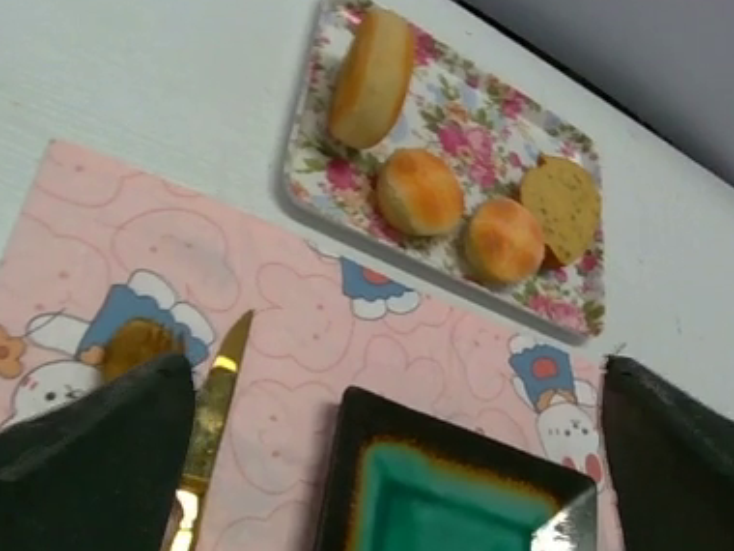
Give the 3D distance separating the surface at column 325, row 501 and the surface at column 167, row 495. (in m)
0.286 m
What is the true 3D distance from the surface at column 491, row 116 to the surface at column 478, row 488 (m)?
0.325 m
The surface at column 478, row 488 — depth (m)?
0.477 m
